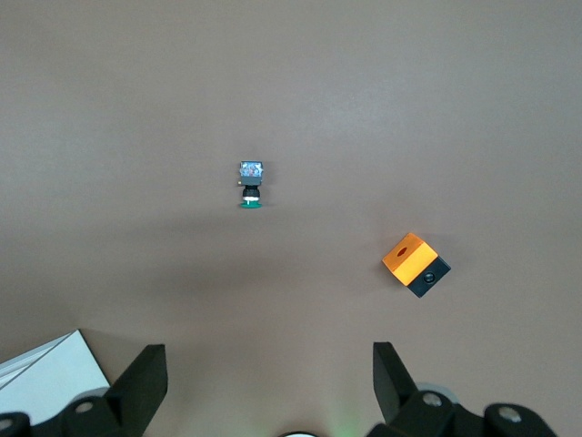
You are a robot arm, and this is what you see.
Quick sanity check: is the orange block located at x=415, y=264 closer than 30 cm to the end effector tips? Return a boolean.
False
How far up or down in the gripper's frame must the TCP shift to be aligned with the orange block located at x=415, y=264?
It's 5.7 cm down in the gripper's frame.
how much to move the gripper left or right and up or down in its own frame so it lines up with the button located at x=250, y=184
The gripper should go 5.6 cm left and 6.9 cm up.
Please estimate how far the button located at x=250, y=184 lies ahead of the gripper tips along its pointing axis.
Approx. 43.5 cm.
